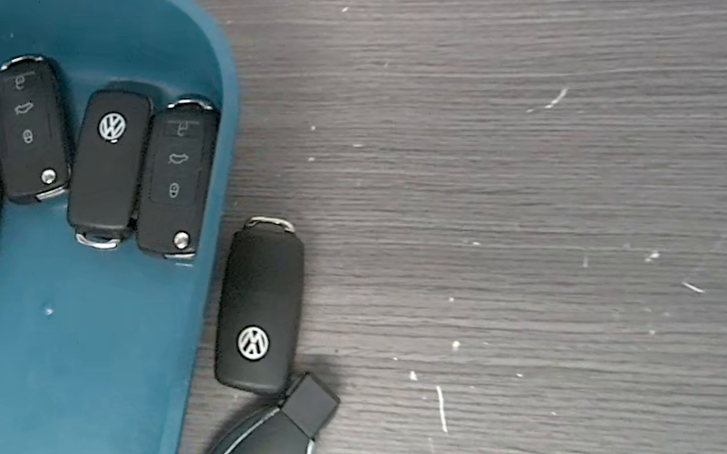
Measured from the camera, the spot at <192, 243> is 24.8 centimeters away.
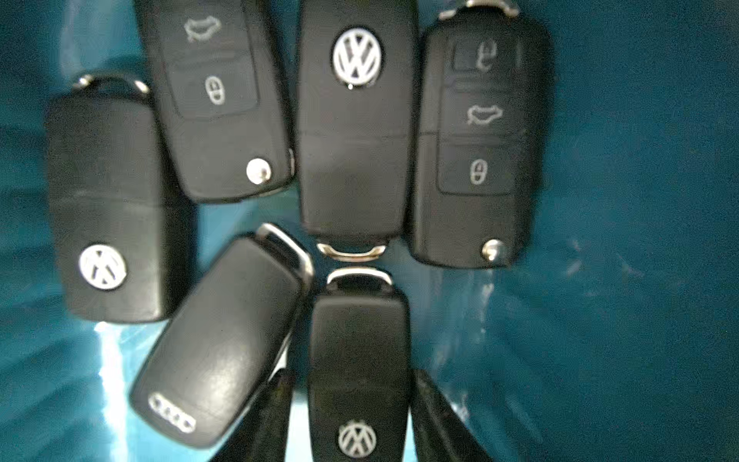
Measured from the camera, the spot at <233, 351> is 7.2 centimeters away.
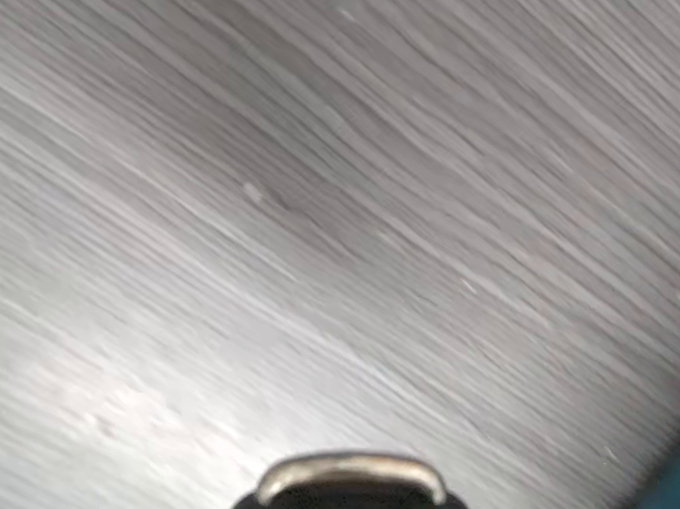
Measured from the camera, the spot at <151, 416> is 17.8 centimeters away.
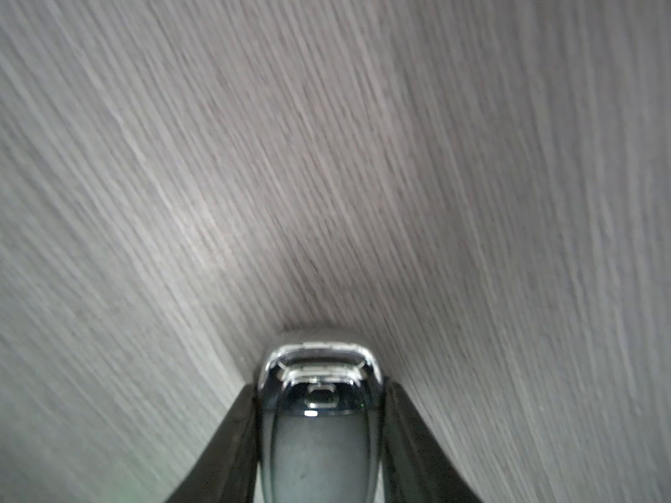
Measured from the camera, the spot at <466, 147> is 8.0 centimeters away.
